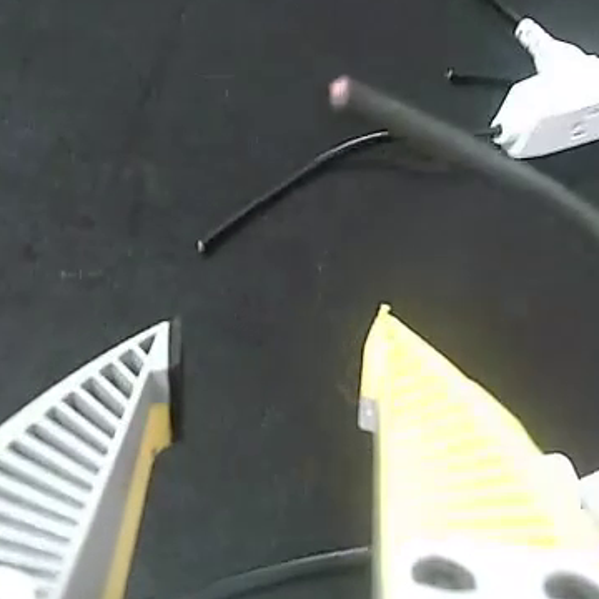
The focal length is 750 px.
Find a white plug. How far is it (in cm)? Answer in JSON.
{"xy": [564, 107], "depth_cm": 27.6}
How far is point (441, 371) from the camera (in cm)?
11.3
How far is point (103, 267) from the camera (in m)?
0.253
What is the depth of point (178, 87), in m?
0.293
